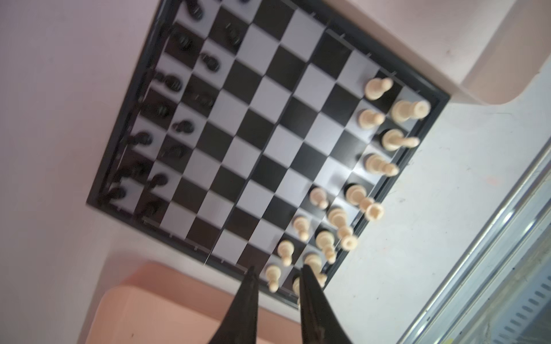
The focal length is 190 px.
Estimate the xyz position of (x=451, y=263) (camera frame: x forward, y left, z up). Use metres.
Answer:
(0.230, -0.210, -0.104)

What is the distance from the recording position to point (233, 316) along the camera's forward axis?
64 mm

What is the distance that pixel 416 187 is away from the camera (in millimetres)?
210

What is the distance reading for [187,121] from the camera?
17.0 cm

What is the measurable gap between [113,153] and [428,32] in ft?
1.007

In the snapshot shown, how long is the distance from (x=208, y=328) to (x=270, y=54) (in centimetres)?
29.4

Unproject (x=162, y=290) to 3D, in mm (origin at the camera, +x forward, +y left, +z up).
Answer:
(191, 113, -111)

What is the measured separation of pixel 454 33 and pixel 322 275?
0.244 m

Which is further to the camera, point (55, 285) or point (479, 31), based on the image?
point (55, 285)

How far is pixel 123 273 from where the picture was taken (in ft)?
0.729

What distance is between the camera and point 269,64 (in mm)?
164

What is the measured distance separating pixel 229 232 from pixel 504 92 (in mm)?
268

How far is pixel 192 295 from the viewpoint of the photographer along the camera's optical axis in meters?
0.203

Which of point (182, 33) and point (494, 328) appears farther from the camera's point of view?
point (494, 328)

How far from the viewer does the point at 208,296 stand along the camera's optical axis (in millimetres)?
211

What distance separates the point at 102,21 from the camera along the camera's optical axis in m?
0.173

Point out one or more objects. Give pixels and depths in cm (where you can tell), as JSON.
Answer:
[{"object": "tray", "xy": [166, 307]}, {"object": "board", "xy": [268, 134], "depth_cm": 17.5}]
